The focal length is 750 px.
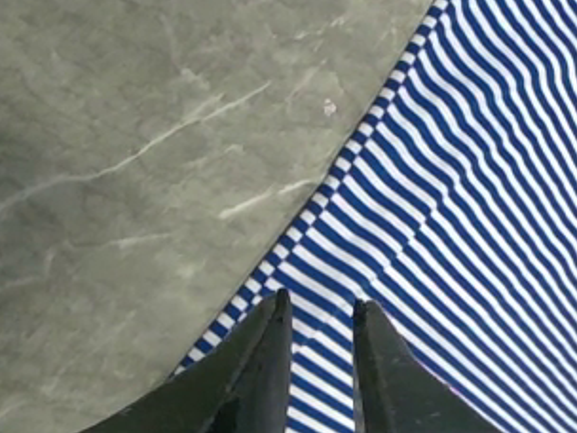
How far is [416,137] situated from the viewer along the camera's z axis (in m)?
0.35

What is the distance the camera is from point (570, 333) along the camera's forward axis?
1.695ft

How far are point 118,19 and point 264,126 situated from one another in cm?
7.5

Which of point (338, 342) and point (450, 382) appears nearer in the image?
point (338, 342)

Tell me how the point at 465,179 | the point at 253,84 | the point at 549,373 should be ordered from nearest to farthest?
the point at 253,84, the point at 465,179, the point at 549,373

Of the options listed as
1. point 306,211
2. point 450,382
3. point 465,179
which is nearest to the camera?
point 306,211

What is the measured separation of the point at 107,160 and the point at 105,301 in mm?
56

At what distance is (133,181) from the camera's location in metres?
0.28

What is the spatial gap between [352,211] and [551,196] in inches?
6.46

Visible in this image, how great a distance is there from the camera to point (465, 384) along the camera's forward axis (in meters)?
0.46

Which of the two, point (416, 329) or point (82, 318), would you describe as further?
point (416, 329)

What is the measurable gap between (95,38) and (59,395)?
0.14 meters

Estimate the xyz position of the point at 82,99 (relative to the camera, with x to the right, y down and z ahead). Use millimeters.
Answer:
(-69, -40, 259)

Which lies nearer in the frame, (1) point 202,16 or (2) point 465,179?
(1) point 202,16

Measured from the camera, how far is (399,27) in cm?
33.0

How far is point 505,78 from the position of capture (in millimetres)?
378

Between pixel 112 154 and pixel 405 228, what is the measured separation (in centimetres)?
16.0

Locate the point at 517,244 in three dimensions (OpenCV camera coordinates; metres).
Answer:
(0.138, 0.017, 0.439)

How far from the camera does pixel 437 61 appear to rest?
0.35 m

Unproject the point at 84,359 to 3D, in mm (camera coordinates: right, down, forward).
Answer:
(-78, 56, 294)

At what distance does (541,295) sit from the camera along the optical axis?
475 mm

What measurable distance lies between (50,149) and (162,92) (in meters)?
0.04

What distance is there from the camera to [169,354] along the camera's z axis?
0.32 m
